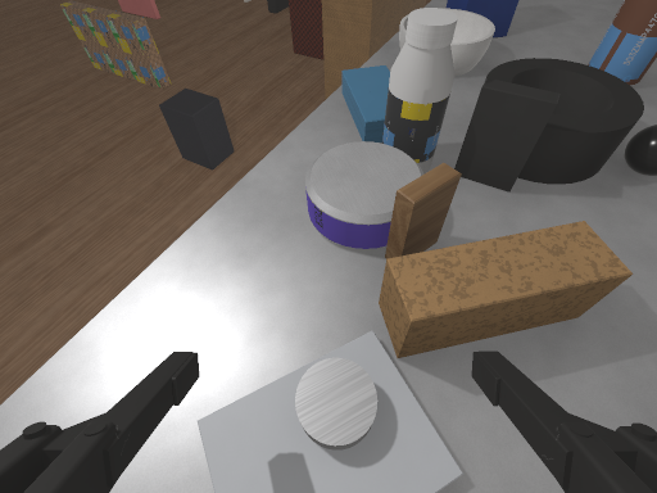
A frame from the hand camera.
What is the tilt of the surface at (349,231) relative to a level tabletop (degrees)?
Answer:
90 degrees.
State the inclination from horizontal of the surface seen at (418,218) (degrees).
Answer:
90 degrees.
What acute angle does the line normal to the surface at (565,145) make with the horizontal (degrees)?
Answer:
0 degrees.
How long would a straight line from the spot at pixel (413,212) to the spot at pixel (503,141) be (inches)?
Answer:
4.5 inches.
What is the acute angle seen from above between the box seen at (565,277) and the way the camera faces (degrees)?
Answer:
80 degrees.
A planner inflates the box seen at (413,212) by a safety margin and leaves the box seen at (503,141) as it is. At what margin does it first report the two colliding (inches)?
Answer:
2.8 inches.
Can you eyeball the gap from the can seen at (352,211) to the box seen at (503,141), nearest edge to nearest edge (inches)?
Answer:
1.7 inches.
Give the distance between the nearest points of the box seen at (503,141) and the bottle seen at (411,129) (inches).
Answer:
0.8 inches.
